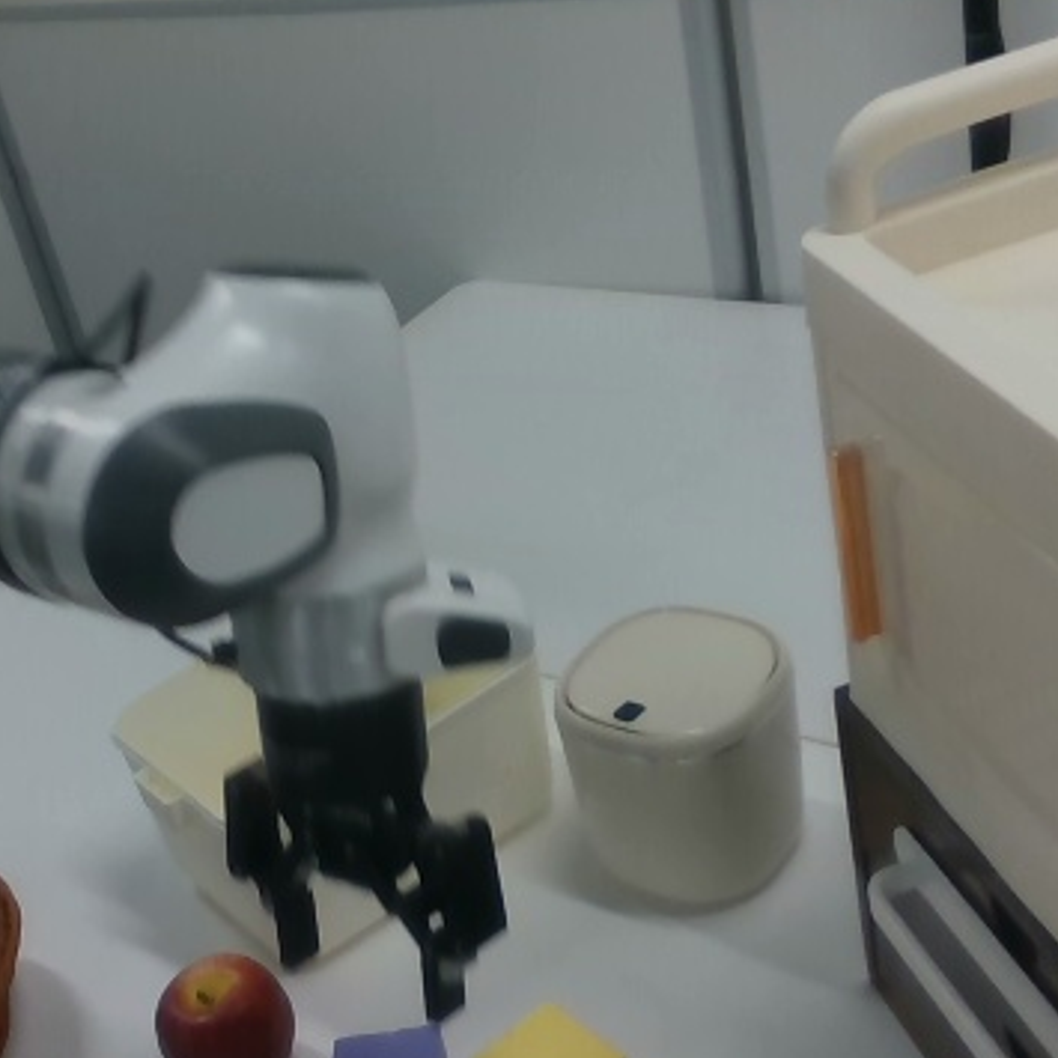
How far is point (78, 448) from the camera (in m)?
0.658
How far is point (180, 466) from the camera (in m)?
0.653
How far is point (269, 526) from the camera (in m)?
0.682
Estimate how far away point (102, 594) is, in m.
0.667
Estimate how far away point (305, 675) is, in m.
0.753
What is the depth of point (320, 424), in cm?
70.4
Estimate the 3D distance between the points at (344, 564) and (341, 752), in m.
0.087
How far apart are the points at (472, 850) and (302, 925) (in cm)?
13.3
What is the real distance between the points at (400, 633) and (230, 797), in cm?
15.4
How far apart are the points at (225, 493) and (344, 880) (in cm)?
23.5
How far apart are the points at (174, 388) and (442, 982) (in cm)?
30.4
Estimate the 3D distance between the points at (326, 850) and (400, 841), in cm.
4.9
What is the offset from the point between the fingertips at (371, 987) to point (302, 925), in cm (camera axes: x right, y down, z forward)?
-3.4, -2.6, 2.0
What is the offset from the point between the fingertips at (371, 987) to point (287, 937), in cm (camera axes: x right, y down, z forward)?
-4.1, -2.2, 1.3
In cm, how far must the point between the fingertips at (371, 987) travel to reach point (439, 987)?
5.4
